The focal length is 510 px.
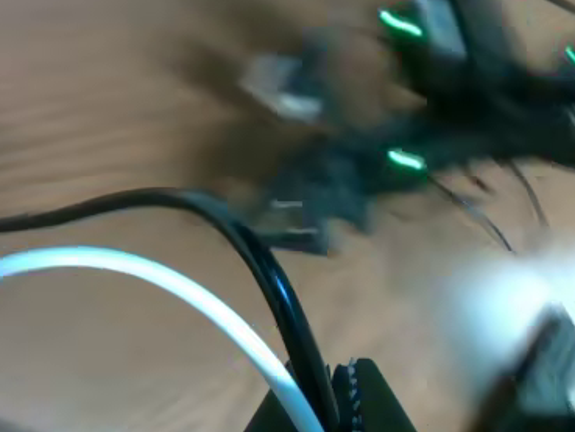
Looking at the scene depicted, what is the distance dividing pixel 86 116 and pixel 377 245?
29.3cm

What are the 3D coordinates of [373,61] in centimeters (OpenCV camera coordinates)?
(10.6, -18.8, 60.8)

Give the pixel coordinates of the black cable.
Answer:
[141,200]

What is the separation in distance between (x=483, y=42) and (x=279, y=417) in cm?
28.5

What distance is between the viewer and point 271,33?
52.9 cm

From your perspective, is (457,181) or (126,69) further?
(457,181)

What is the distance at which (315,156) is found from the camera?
13.43 inches

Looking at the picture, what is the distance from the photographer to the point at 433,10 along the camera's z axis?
0.975ft

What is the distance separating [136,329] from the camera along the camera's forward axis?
36.6 centimetres

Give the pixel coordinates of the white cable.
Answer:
(95, 258)

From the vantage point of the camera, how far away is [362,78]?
0.587 metres

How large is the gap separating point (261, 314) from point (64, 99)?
0.732 feet

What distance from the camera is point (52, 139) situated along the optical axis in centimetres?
37.6

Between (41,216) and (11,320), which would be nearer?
(11,320)

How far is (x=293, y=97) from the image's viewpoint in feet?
1.146

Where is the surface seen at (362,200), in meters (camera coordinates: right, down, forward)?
(0.053, -0.011, 0.355)

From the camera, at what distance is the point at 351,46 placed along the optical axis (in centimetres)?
59.4

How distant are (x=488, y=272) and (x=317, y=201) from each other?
36.2 centimetres

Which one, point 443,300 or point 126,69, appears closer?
point 126,69
